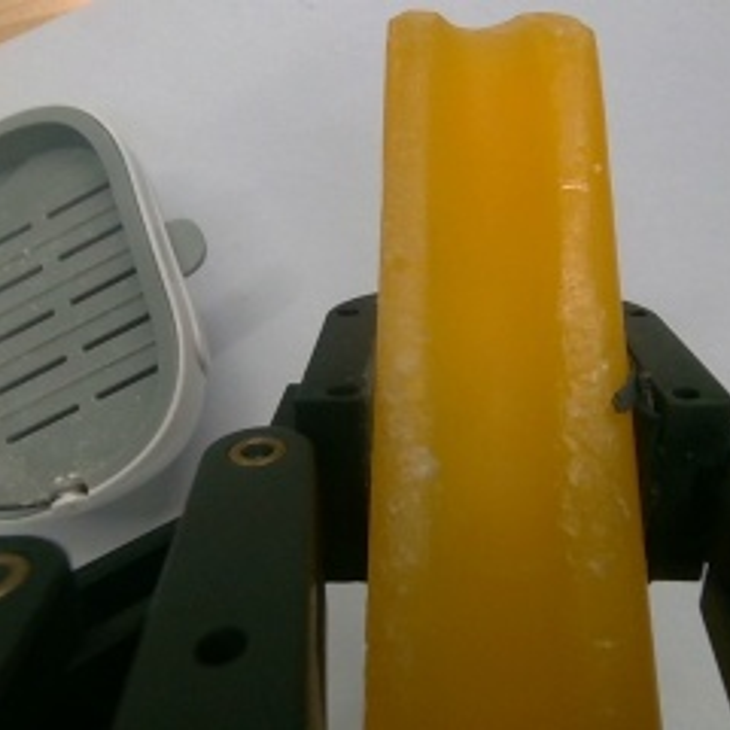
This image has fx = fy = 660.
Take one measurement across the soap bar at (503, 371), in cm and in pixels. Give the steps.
Physical size ≈ 3.2 cm
Opposite edges: (375, 371), (628, 371)
Size in the image = 628 - 375 = 253 px
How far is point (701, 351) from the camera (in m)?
0.250
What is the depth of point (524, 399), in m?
0.081
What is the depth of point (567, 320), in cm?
8.5
